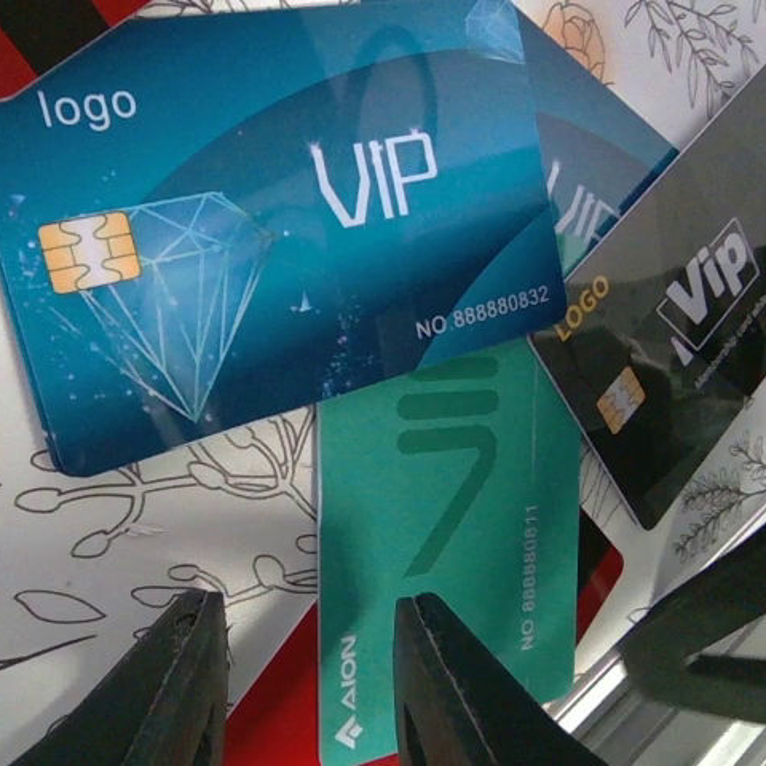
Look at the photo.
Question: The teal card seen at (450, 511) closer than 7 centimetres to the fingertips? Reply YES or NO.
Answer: YES

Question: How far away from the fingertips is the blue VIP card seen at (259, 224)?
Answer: It measures 5.6 centimetres.

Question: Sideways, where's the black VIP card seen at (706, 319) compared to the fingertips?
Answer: Close to 7.9 centimetres right.

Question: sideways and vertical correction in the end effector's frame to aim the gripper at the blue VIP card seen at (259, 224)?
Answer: In the tool frame, pointing the fingers straight at the blue VIP card seen at (259, 224) calls for a shift of 0.8 centimetres left and 5.1 centimetres up.

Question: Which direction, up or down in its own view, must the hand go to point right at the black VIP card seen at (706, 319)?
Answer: Shift up, then it points at the black VIP card seen at (706, 319).

